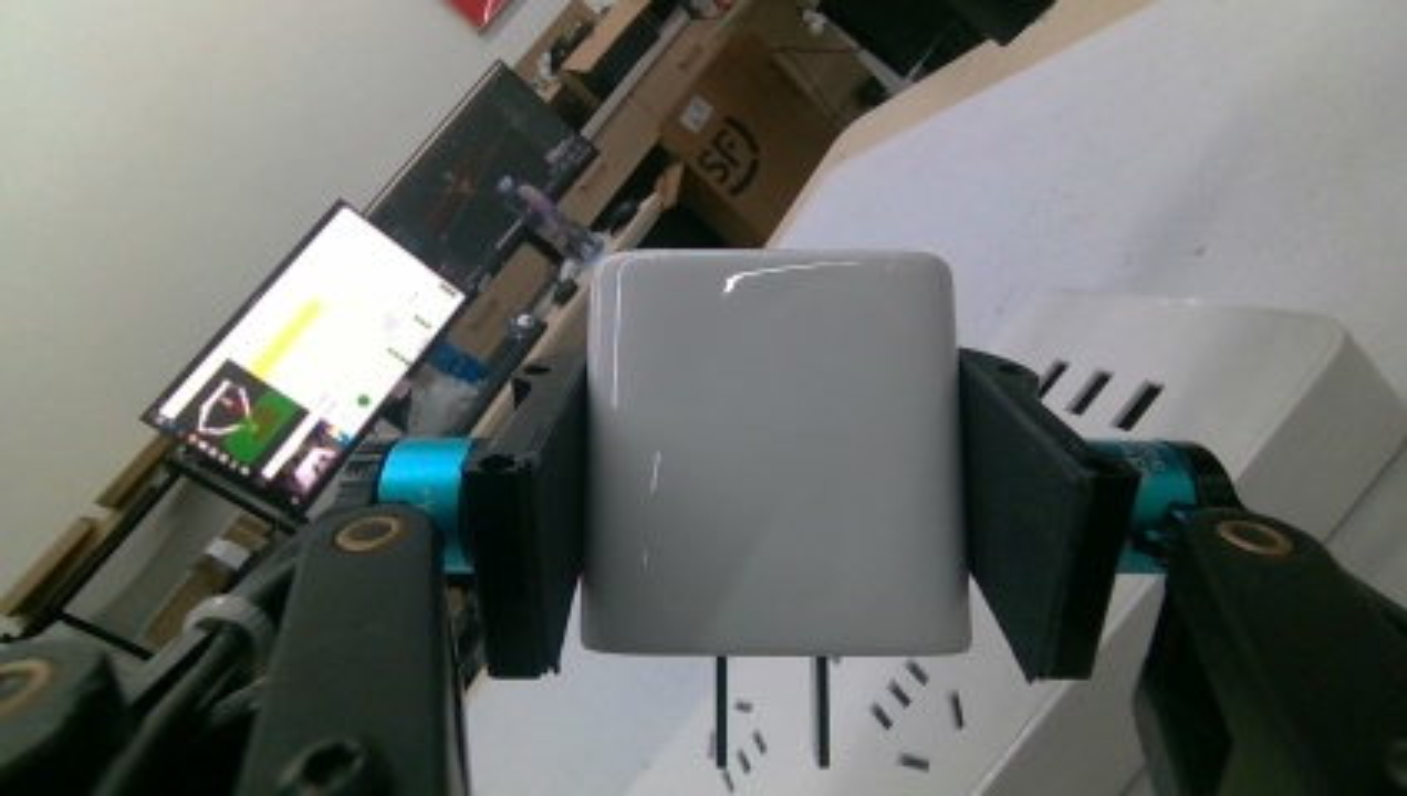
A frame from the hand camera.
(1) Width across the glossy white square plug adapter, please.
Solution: ~0.040 meters
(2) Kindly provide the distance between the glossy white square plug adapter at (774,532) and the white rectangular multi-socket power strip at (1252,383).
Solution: ~0.119 meters
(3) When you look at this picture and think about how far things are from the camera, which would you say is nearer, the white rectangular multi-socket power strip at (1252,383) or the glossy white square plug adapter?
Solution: the glossy white square plug adapter
